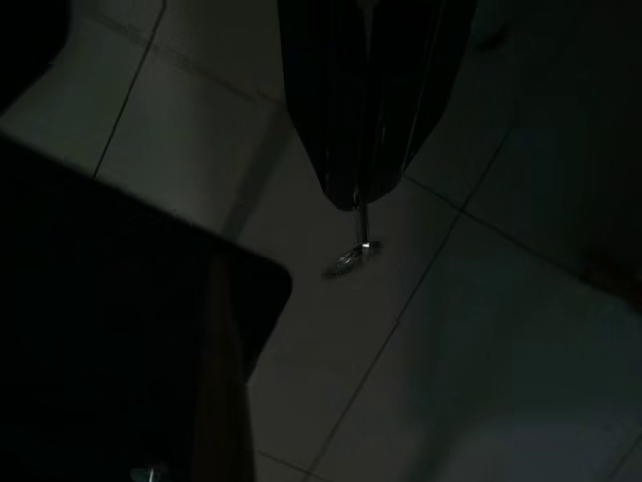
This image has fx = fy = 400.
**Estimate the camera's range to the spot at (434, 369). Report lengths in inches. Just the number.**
32.4

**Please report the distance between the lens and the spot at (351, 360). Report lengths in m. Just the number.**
0.809

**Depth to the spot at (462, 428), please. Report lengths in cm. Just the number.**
86.0

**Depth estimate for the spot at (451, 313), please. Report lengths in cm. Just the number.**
79.4

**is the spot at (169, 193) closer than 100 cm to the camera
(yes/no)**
yes

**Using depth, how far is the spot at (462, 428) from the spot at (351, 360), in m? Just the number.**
0.299

